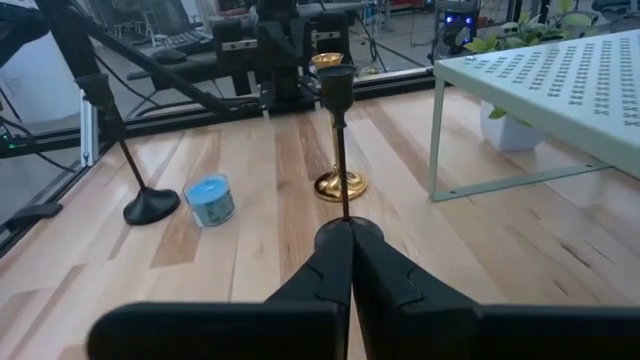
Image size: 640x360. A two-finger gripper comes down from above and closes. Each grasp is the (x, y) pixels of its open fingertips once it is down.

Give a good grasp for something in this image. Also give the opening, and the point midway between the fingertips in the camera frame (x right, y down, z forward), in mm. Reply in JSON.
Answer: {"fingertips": [[183, 218], [242, 198]], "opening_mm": 71, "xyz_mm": [-126, 32, 384]}

